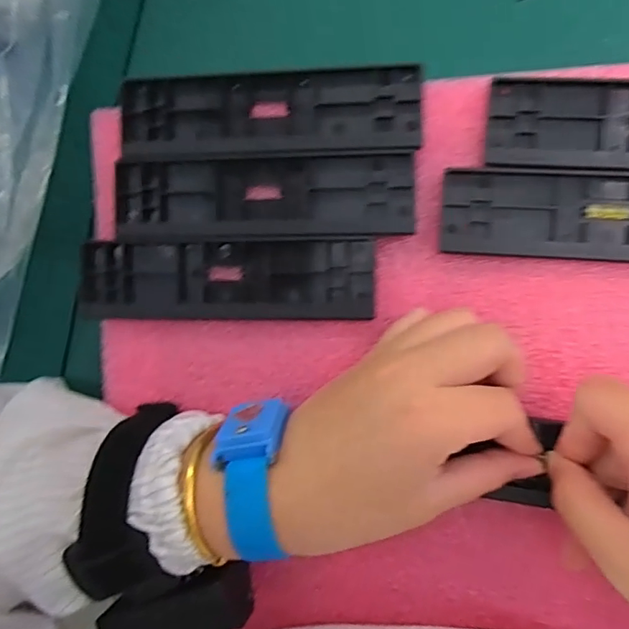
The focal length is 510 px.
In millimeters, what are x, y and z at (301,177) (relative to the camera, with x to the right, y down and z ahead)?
(-5, -71, 267)

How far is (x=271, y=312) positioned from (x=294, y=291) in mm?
16

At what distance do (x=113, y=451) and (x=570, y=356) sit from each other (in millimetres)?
222

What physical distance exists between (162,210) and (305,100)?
0.096m

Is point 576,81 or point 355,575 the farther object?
point 355,575

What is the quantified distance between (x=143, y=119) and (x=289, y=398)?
0.169 m

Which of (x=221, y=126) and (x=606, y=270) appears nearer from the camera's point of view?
(x=606, y=270)

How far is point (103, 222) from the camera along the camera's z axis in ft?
0.968

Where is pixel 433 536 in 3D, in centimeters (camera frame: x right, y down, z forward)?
(6.2, 11.3, 26.0)

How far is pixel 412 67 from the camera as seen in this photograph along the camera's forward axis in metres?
0.249

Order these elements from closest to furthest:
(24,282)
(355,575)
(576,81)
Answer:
1. (576,81)
2. (355,575)
3. (24,282)

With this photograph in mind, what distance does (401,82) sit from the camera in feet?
0.833

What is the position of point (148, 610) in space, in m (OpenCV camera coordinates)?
(-0.078, 0.141, 0.257)

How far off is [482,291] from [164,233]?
17.1 centimetres

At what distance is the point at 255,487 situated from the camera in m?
0.221

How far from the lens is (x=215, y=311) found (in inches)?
10.94

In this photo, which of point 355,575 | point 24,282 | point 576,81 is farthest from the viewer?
point 24,282

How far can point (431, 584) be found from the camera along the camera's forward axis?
0.261 meters

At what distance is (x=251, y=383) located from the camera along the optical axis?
0.282 meters

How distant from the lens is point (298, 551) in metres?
0.216

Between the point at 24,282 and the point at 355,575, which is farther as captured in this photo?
the point at 24,282

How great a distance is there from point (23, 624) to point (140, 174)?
0.231m

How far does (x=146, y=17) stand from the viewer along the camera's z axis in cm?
31.7
